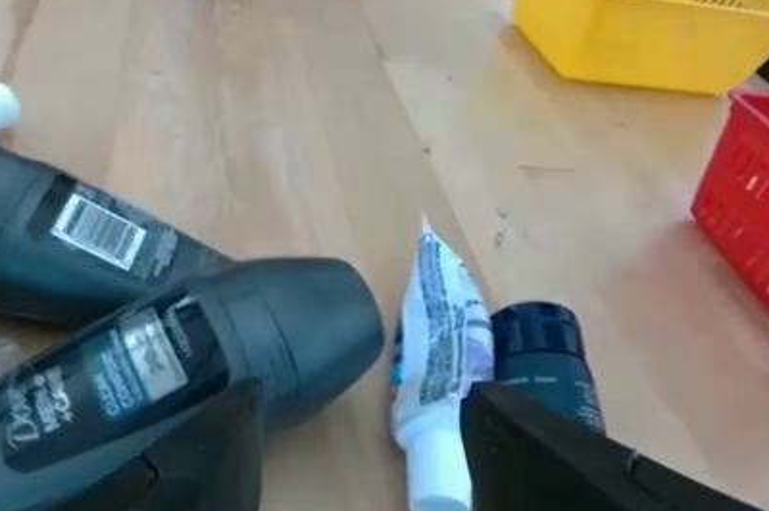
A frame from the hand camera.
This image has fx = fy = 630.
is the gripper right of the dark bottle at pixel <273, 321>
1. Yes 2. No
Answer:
1. Yes
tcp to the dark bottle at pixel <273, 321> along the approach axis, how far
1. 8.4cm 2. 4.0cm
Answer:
2. 4.0cm
